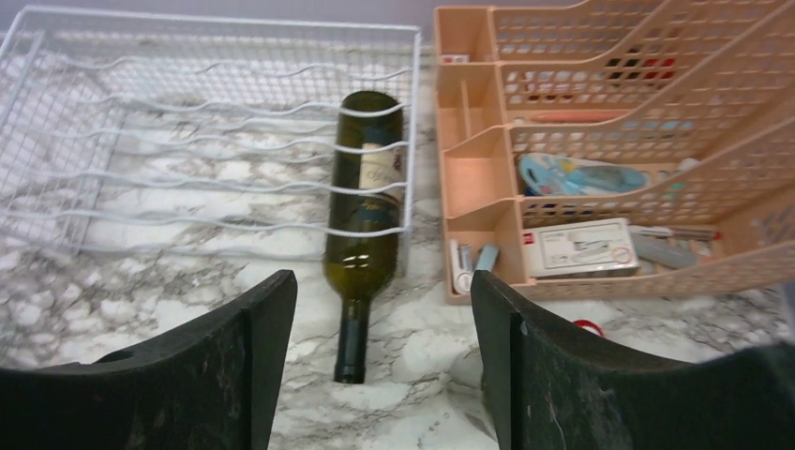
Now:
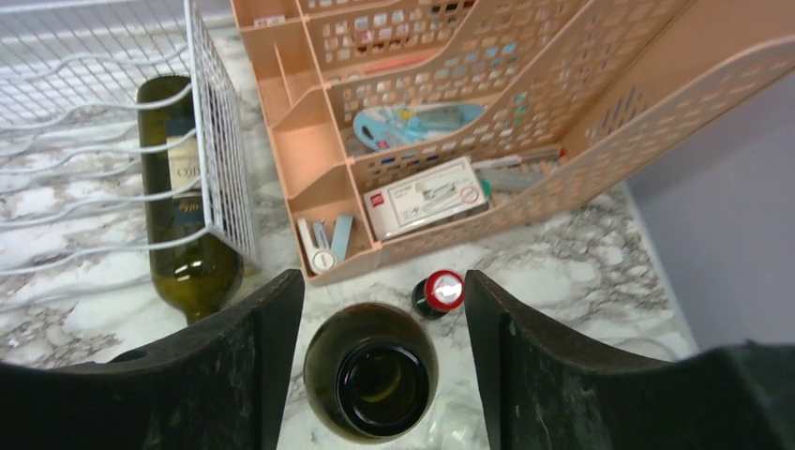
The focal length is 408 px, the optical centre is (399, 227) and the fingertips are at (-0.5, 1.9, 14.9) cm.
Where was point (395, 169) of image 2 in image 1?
[550, 214]
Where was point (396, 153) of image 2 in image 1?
[560, 200]
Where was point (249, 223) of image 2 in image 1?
[409, 232]
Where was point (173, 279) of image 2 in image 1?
[340, 265]
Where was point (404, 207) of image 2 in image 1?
[553, 252]
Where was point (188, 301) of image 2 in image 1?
[347, 287]
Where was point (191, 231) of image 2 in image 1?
[373, 227]
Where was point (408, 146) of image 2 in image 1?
[573, 196]
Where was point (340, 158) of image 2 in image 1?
[509, 194]
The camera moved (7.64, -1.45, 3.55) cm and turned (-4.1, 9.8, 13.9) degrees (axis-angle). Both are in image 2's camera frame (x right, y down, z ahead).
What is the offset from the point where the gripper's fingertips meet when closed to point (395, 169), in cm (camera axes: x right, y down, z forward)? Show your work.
In image 1: (550, 214)
Lens distortion: small
Without the rotation = (550, 214) rotated by (4.1, -9.8, -13.9) degrees = (466, 160)
Parallax in x = 466 − 395 = 71 px
Pixels from centre = 466 − 399 = 67 px
Depth = (focal length × move right − pixels from centre × move ahead) ÷ parallax = (408 × 7.64 − 67 × 3.55) ÷ 71 = (3117.12 − 237.85) ÷ 71 = 2879.27 ÷ 71 = 40.6 cm
Right of the camera = (x − centre x) × depth ÷ focal length = (395 − 399) × 40.6 ÷ 408 = -0.4 cm
Down from the camera = (y − centre y) × depth ÷ focal length = (169 − 227) × 40.6 ÷ 408 = -5.8 cm
Offset = (right, down, depth) − fingertips = (-0.4, -5.8, 40.6) − (-0.5, 1.9, 14.9) = (0.1, -7.7, 25.7) cm
Is that point where the fingertips would close? no
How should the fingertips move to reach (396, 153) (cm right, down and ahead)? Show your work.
In image 1: (560, 200)
Lens distortion: small
Without the rotation = (560, 200) rotated by (4.1, -9.8, -13.9) degrees = (472, 144)
Parallax in x = 472 − 396 = 76 px
Pixels from centre = 472 − 399 = 73 px
Depth = (focal length × move right − pixels from centre × move ahead) ÷ parallax = (408 × 7.64 − 73 × 3.55) ÷ 76 = (3117.12 − 259.15) ÷ 76 = 2857.97 ÷ 76 = 37.6 cm
Right of the camera = (x − centre x) × depth ÷ focal length = (396 − 399) × 37.6 ÷ 408 = -0.3 cm
Down from the camera = (y − centre y) × depth ÷ focal length = (153 − 227) × 37.6 ÷ 408 = -6.8 cm
Offset = (right, down, depth) − fingertips = (-0.3, -6.8, 37.6) − (-0.5, 1.9, 14.9) = (0.2, -8.7, 22.7) cm
Is that point where the fingertips would close? no
